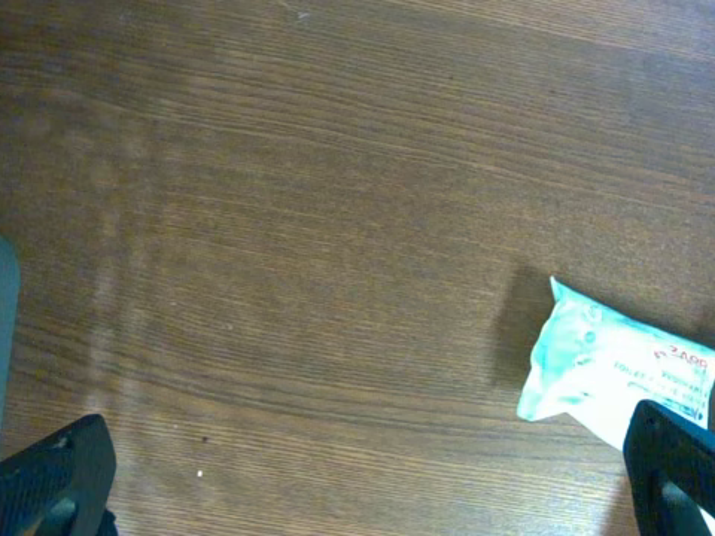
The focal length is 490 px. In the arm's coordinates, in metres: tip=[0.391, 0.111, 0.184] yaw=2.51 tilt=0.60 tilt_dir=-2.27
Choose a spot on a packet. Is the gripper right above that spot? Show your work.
Packet: pixel (611, 362)
Where the gripper would land: (341, 373)
Offset right in the picture ≈ 0.147 m
Offset up in the picture ≈ 0.007 m
Picture right, in the arm's axes = (cos(yaw), sin(yaw)) = (cos(2.51), sin(2.51)) = (-0.807, 0.590)
Picture up, in the arm's axes = (-sin(yaw), cos(yaw)) = (-0.590, -0.807)
Move = offset right × picture right + offset up × picture up = 0.147 × (-0.807, 0.590) + 0.007 × (-0.590, -0.807) = (-0.123, 0.081) m
Goal = tip + move = (0.391, 0.111) + (-0.123, 0.081) = (0.268, 0.192) m
Distance to move = √((-0.123)² + 0.081²) = 0.147 m
Lined up (within 0.02 m)? 0.147 ≥ 0.02, so no
